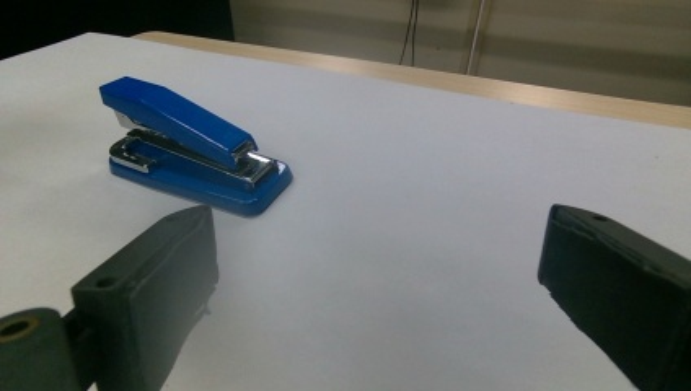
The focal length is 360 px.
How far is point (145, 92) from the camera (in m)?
0.229
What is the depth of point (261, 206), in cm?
21.8
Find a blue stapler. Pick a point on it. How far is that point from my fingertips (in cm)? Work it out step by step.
Where the fingertips would meet: at (373, 215), depth ≈ 11.2 cm
Blue stapler: at (186, 153), depth ≈ 23.2 cm
Ahead = object depth - fingertip depth = 23.2 - 11.2 = 12.0 cm
Right of the fingertips ≈ -11.3 cm
Down from the fingertips ≈ -3.3 cm
Total distance = √(ahead² + right² + down²) = √(12.0² + (-11.3)² + (-3.3)²) = 16.8 cm
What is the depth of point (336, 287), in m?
0.178
